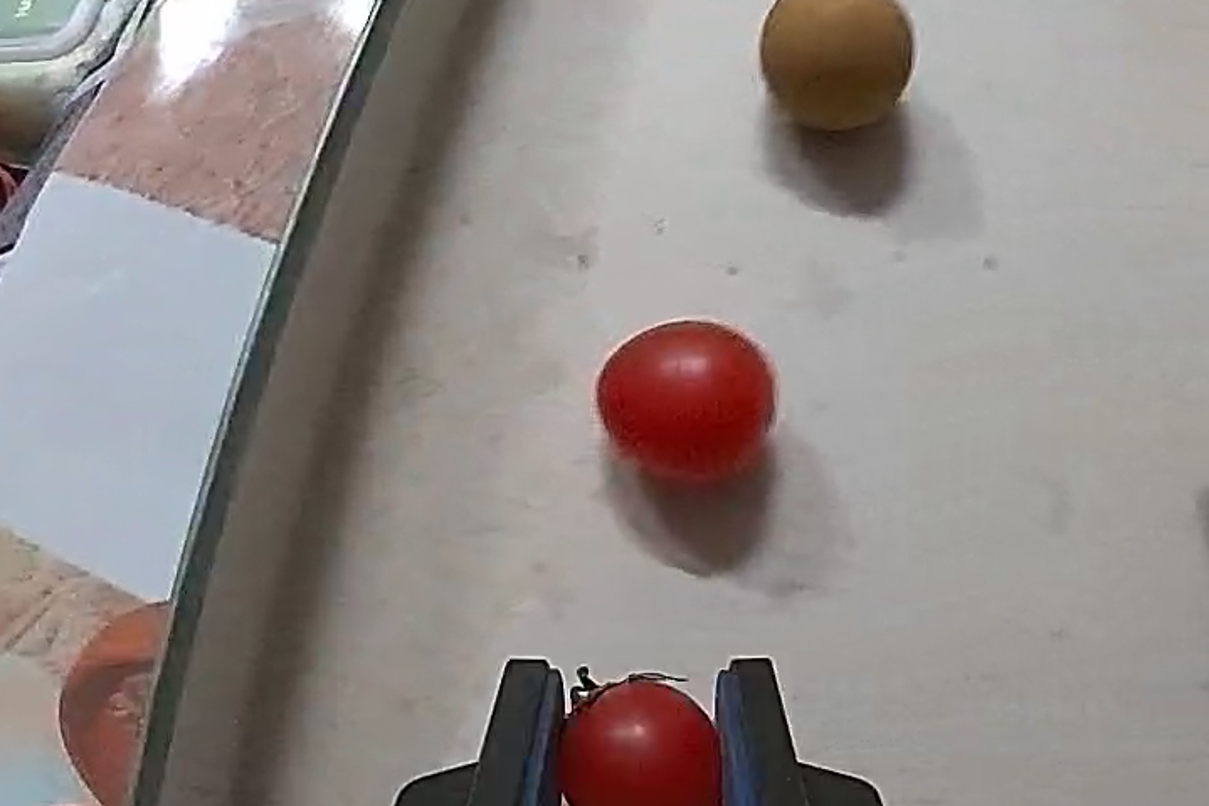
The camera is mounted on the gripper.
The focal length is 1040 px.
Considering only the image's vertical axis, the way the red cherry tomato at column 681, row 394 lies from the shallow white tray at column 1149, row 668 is up.
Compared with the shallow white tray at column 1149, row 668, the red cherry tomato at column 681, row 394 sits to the left in the photo.
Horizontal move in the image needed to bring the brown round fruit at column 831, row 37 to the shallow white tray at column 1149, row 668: right.
